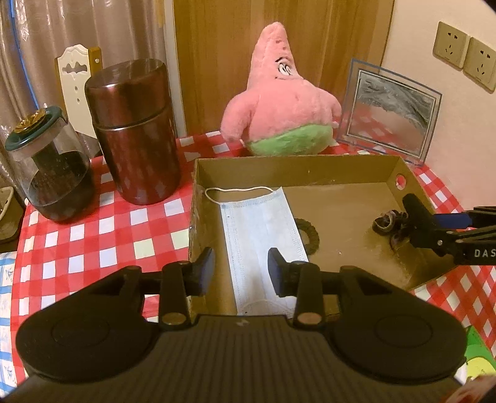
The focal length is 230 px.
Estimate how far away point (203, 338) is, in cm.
5.2
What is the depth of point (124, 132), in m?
0.242
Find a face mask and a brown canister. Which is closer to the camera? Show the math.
Face mask: at (259, 224), depth ≈ 30.0 cm
Brown canister: at (128, 97), depth ≈ 21.8 cm
Comparison: 21.8 < 30.0
Closer: brown canister
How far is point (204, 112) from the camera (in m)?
0.423
